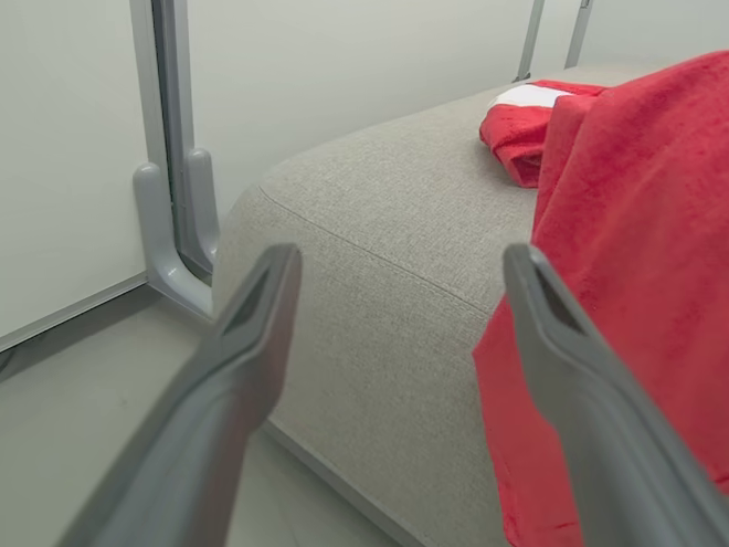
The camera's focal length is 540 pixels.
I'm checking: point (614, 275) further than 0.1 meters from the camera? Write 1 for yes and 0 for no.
1
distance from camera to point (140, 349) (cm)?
79.8 centimeters
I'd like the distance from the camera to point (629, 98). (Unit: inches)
7.9 inches
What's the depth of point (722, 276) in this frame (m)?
0.162 meters
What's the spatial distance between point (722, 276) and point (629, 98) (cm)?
8.0 centimeters
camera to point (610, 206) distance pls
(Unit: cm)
21.4 centimeters
